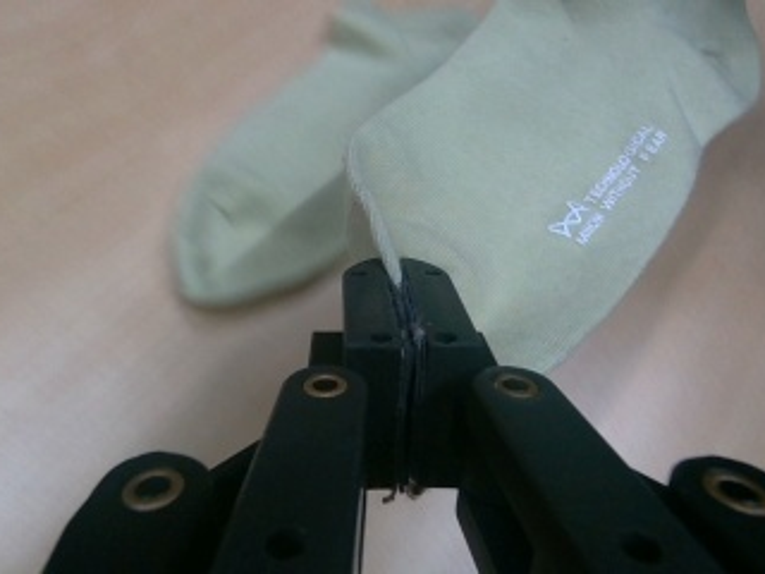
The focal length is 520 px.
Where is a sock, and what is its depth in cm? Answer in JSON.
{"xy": [522, 168], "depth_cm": 12.7}
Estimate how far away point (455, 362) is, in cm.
7.9
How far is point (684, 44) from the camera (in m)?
0.151
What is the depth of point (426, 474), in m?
0.082
